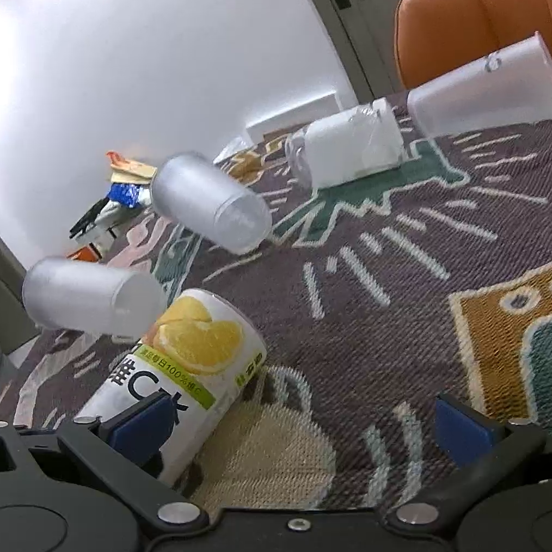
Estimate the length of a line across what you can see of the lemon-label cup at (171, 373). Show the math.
Real size ≈ 5.5 cm
Endpoints: (136, 346), (223, 413)
Size in the image = √((223 - 136)² + (413 - 346)²) = 110 px
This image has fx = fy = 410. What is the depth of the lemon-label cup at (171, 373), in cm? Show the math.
Depth = focal length · real size / size in the image = 410 · 5.5 / 110 = 20.5 cm
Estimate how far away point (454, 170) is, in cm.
30.0
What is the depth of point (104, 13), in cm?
138.2
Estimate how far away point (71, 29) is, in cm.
142.7
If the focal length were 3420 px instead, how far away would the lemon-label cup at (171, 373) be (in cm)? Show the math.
Depth = focal length · real size / size in the image = 3420 · 5.5 / 110 = 171.0 cm
